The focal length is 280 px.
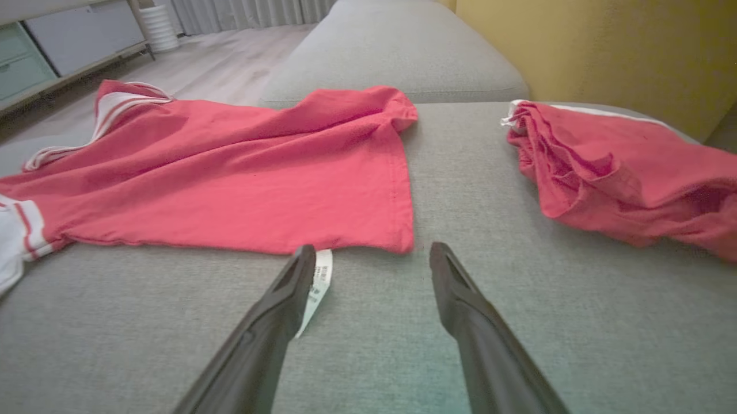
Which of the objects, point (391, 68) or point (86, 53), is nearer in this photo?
point (391, 68)

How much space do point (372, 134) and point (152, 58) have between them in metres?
3.266

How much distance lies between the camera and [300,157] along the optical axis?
0.838 ft

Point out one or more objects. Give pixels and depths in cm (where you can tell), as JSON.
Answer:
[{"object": "yellow wall", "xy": [604, 45], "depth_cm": 40.5}, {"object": "white care label", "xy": [320, 282]}]

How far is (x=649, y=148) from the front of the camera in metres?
0.177

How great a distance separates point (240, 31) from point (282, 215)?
3824mm

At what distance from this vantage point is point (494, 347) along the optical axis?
6.6cm

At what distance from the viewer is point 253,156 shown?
248 millimetres

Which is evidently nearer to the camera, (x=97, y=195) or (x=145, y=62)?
(x=97, y=195)

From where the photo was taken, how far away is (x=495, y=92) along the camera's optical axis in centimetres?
50.8

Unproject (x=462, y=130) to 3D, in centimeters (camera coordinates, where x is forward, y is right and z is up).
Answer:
(29.7, 9.8, 10.4)

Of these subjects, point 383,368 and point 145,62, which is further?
point 145,62

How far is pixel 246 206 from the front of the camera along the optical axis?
219 millimetres

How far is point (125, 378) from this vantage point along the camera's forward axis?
0.145m

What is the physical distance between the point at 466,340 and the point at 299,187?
188 millimetres

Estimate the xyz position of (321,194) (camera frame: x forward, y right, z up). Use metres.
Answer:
(0.223, -0.037, 0.028)

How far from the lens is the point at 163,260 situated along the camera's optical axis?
191 mm

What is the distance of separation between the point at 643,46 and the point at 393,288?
533 mm
